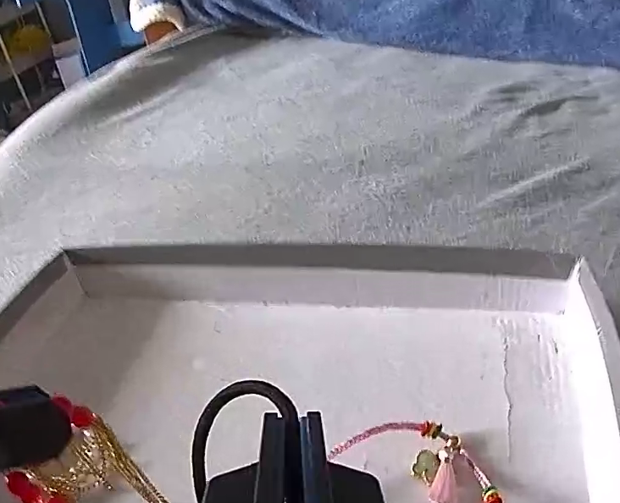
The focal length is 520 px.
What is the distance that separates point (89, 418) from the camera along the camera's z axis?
0.14m

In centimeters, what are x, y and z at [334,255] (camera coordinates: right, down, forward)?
(1.2, 0.2, 25.2)

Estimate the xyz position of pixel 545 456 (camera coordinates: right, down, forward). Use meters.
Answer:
(0.092, 0.076, 0.174)

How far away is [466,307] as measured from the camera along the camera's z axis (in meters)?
0.24

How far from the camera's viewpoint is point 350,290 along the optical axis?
25.7cm

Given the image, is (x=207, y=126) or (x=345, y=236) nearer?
(x=345, y=236)

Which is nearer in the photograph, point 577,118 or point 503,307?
point 503,307

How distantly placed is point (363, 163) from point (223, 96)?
28.7 centimetres

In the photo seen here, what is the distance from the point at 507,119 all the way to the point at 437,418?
34.7cm

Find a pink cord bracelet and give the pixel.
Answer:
(451, 478)

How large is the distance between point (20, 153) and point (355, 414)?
0.53 metres

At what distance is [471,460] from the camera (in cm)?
17.5

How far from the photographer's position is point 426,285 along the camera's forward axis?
0.24m

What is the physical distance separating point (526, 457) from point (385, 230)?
18.3 cm

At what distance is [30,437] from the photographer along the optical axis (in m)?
0.12

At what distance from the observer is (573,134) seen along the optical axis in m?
0.42

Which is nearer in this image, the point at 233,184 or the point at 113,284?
the point at 113,284

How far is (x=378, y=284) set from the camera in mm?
252
